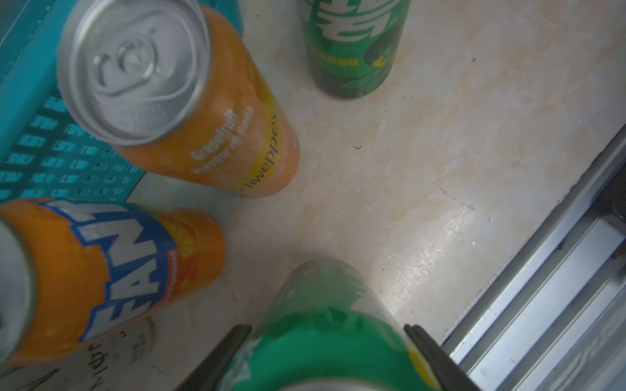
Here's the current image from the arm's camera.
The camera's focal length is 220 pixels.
The surface at (113, 93) and the surface at (539, 374) differ in depth, and the closer of them is the surface at (113, 93).
The surface at (167, 118) and the surface at (280, 137) differ in depth, and the closer of them is the surface at (167, 118).
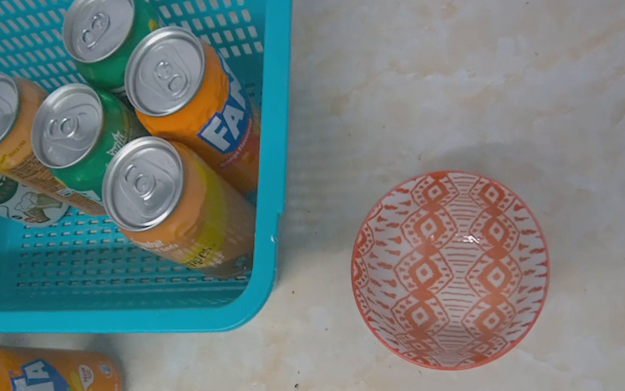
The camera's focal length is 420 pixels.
The surface at (546, 306) and the surface at (253, 28) differ in depth, and the closer of them is the surface at (546, 306).
The surface at (234, 17) and the surface at (163, 213) differ in depth, and the closer of them is the surface at (163, 213).
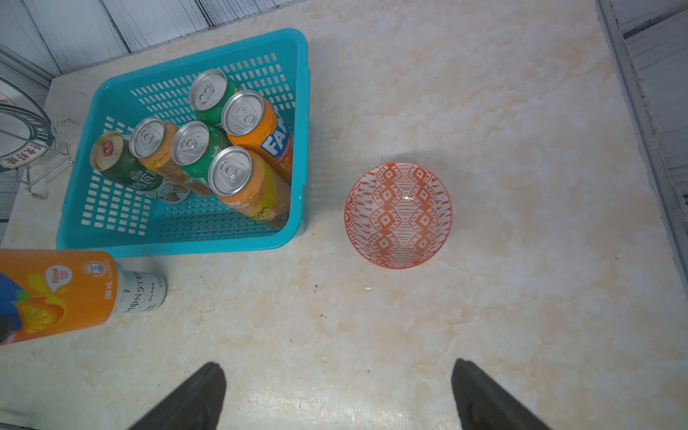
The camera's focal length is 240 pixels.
The surface at (162, 295) and the surface at (583, 286) differ in depth, and the closer of them is the surface at (583, 286).
